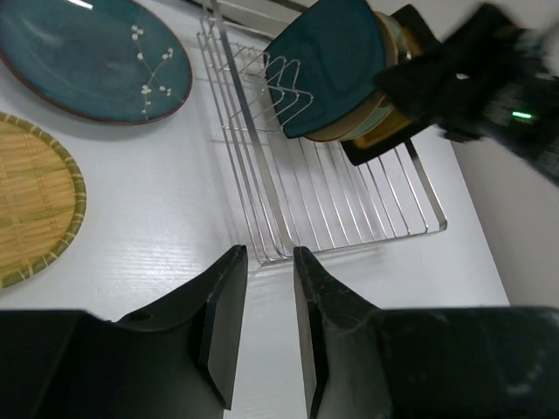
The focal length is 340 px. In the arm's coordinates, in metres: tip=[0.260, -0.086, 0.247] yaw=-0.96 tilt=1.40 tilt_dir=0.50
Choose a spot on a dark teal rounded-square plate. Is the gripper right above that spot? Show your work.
Dark teal rounded-square plate: pixel (334, 39)
Where the gripper would land: (142, 329)
Offset right in the image ≈ 0.155 m
Offset up in the image ≈ 0.373 m
Image right, in the arm's axes = (cos(yaw), sin(yaw)) = (cos(-0.96), sin(-0.96)) = (0.574, -0.819)
Image up, in the arm's axes = (-sin(yaw), cos(yaw)) = (0.819, 0.574)
Move = offset right * image right + offset up * image up = 0.155 * (0.574, -0.819) + 0.373 * (0.819, 0.574) = (0.394, 0.087) m
Goal = tip + move = (0.260, -0.086) + (0.394, 0.087) = (0.654, 0.001) m
Length of the move = sqrt(0.394^2 + 0.087^2) = 0.403 m
Lined up (within 0.02 m)? 0.403 >= 0.02, so no
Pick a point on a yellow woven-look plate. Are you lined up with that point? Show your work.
Yellow woven-look plate: pixel (41, 181)
Where the gripper would land: (142, 329)
Offset right in the image ≈ -0.118 m
Offset up in the image ≈ 0.124 m
Image right, in the arm's axes = (cos(yaw), sin(yaw)) = (cos(-0.96), sin(-0.96)) = (0.574, -0.819)
Image up, in the arm's axes = (-sin(yaw), cos(yaw)) = (0.819, 0.574)
Move = offset right * image right + offset up * image up = -0.118 * (0.574, -0.819) + 0.124 * (0.819, 0.574) = (0.034, 0.168) m
Goal = tip + move = (0.260, -0.086) + (0.034, 0.168) = (0.294, 0.082) m
Length of the move = sqrt(0.034^2 + 0.168^2) = 0.171 m
Lined up (within 0.02 m)? 0.171 >= 0.02, so no
